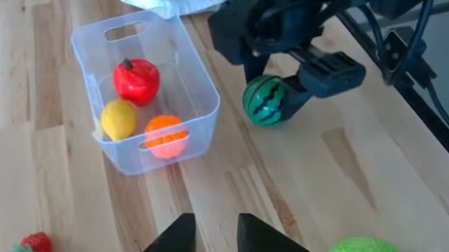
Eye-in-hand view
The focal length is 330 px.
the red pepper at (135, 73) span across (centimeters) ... 5.8
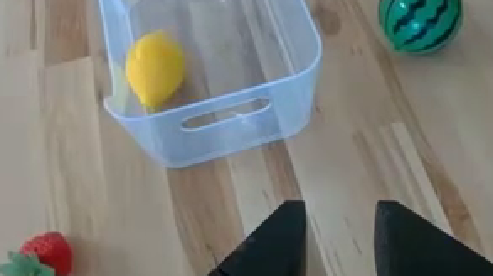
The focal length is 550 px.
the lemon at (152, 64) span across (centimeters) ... 4.5
